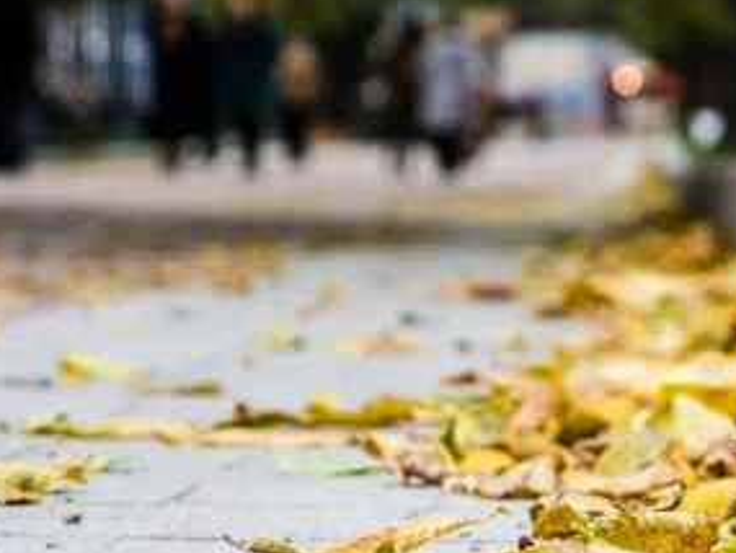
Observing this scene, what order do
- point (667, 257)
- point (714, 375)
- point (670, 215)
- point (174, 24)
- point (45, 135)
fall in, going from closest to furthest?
point (714, 375) → point (667, 257) → point (670, 215) → point (174, 24) → point (45, 135)

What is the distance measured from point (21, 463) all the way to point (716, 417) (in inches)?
56.7

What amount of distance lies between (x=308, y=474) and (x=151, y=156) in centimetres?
6095

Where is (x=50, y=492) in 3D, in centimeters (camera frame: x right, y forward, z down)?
(-62, 842, 42)

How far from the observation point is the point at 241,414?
10.2 m

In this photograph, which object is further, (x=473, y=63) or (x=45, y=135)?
(x=45, y=135)

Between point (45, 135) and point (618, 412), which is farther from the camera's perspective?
point (45, 135)

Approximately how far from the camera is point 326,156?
75.1m

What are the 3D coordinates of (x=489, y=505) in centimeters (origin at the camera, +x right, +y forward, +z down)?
(23, 806, 43)

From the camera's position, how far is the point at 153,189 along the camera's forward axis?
43.2 m

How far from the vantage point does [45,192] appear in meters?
41.6

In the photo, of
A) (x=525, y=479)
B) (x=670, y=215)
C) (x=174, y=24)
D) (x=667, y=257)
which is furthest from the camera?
(x=174, y=24)

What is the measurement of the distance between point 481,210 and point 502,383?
83.9 ft

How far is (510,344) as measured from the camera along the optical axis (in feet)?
45.4

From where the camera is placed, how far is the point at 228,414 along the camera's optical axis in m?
10.8

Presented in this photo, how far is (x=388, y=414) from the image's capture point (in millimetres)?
10285

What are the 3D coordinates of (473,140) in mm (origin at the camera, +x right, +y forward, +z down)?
(1347, 54694, -1724)

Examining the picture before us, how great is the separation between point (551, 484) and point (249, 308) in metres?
8.93

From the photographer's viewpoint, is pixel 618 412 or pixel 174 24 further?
pixel 174 24

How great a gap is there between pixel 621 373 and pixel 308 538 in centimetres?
407

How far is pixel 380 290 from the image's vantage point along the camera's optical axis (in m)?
19.0

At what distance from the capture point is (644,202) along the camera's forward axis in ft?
132

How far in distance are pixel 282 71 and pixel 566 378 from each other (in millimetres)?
49272
